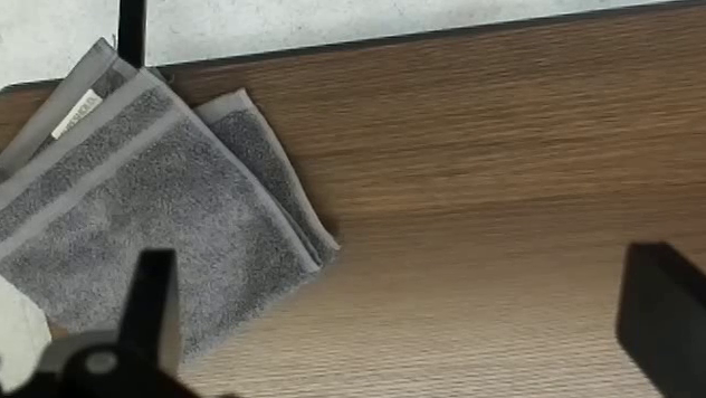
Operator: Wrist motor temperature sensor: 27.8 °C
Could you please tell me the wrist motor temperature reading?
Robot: 27.8 °C
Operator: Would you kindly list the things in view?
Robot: Grey towel, wood-grain surface, black gripper fingers, pale speckled floor or surface, partly visible white object
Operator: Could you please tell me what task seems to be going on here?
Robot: Possibly handling or folding a cloth
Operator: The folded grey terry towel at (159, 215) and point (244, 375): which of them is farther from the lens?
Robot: Point (244, 375).
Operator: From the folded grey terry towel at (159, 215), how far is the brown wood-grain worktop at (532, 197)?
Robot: 0.223 meters.
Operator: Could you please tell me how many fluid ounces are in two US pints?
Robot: There are 32 US fluid ounces in two US pints.
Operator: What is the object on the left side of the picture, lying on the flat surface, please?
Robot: It is a folded grey towel.
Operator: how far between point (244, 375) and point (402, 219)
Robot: 0.157 meters.
